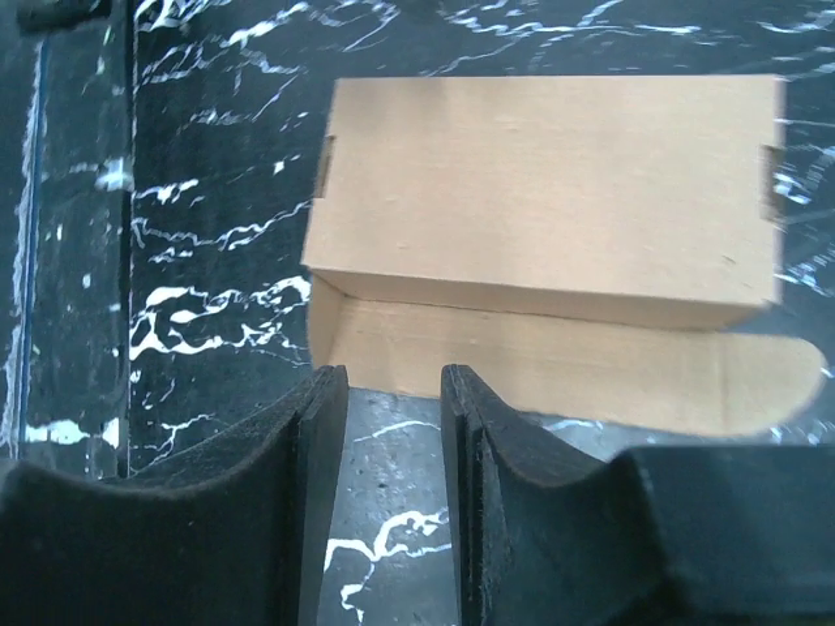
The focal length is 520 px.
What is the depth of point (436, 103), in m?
0.220
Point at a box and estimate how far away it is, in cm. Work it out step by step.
Pixel: (561, 235)
Opposite edges: (303, 258), (778, 255)
Size in the image = √((778 − 303)² + (258 − 255)²) = 475 px
Real size ≈ 18.0 cm
Distance = focal length × real size ÷ size in the image = 520 × 18.0 ÷ 475 = 19.7 cm
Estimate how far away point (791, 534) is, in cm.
3.4
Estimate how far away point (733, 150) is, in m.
0.190
